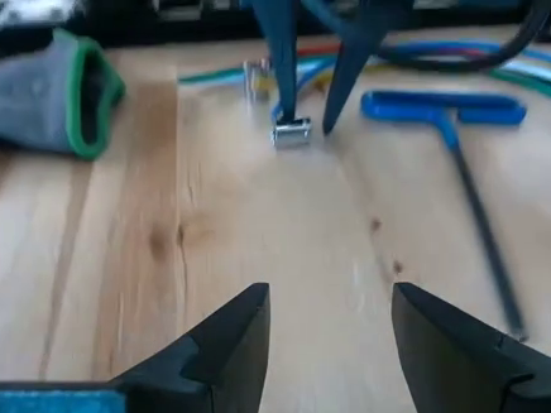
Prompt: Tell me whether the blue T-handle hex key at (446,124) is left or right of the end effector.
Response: Easy: right.

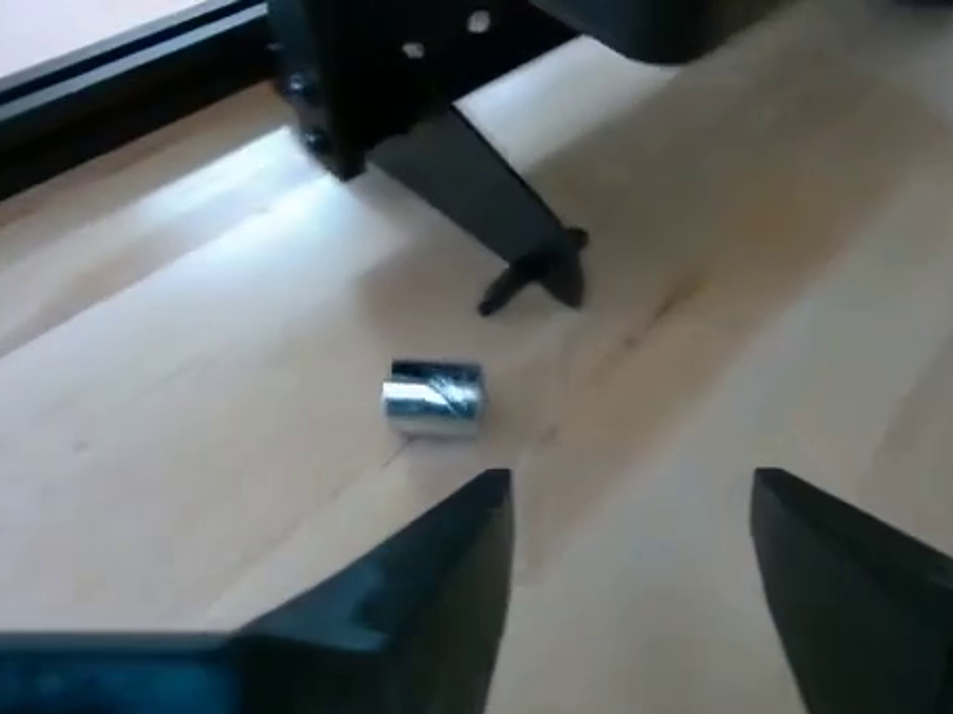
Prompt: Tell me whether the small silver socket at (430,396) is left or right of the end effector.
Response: Easy: left.

